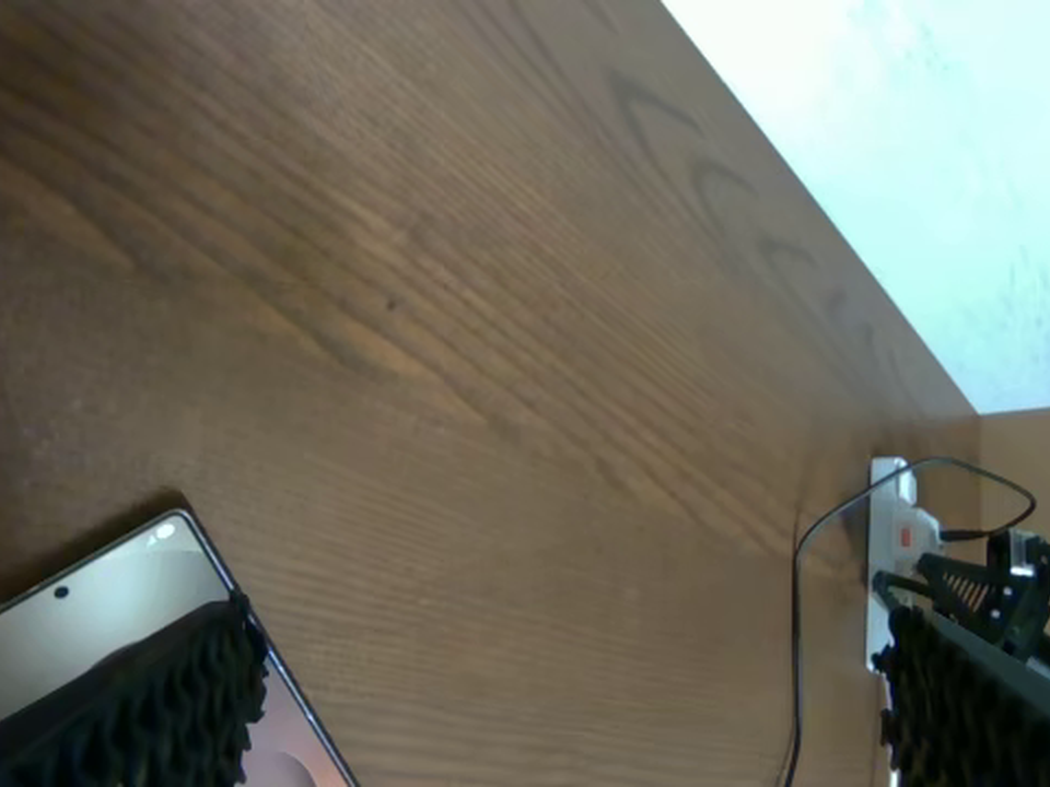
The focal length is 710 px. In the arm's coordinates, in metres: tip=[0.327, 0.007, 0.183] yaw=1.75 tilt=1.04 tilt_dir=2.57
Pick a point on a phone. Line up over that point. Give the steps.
Phone: pixel (130, 591)
Spot straight below the gripper: (112, 591)
Error right in the image: about 0.004 m
Error up in the image: about 0.000 m
Image right, in the arm's axes = (cos(yaw), sin(yaw)) = (cos(1.75), sin(1.75)) = (-0.178, 0.984)
Image up, in the arm's axes = (-sin(yaw), cos(yaw)) = (-0.984, -0.178)
Move = error right * image right + error up * image up = 0.004 * (-0.178, 0.984) + 0.000 * (-0.984, -0.178) = (-0.001, 0.004) m
Goal = tip + move = (0.327, 0.007) + (-0.001, 0.004) = (0.326, 0.011) m
Distance to move = sqrt((-0.001)^2 + 0.004^2) = 0.004 m
Lined up already (within 0.02 m)? 0.004 < 0.02, so yes
